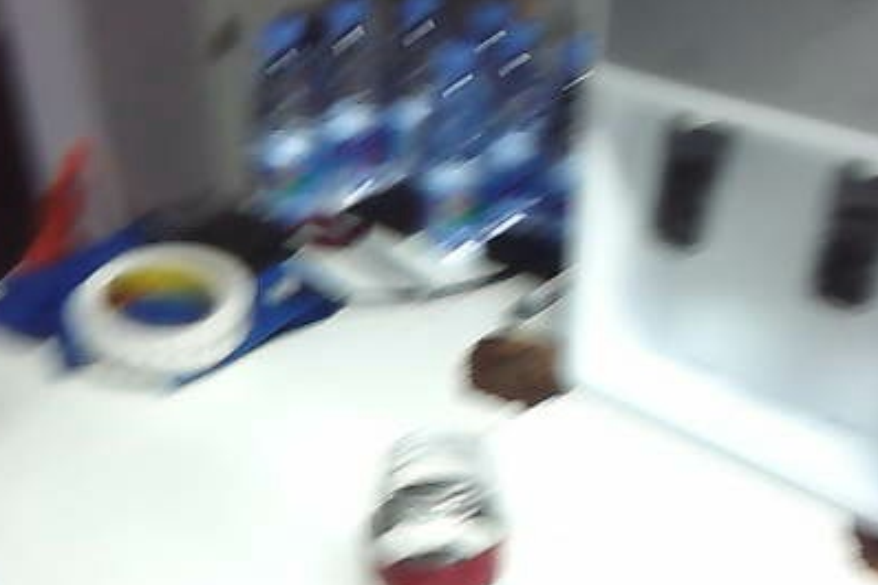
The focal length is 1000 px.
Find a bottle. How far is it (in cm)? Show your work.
Pixel: (285, 137)
Opposite edges: (257, 120), (312, 120)
Apparent size = 312 - 257 = 55 px
True size ≈ 4.7 cm
Depth = focal length * true size / apparent size = 1000 * 4.7 / 55 = 85.5 cm
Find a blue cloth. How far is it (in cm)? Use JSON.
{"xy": [29, 299], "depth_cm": 76.5}
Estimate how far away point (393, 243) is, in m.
0.890
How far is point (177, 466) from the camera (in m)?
0.632
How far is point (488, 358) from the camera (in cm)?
74.1
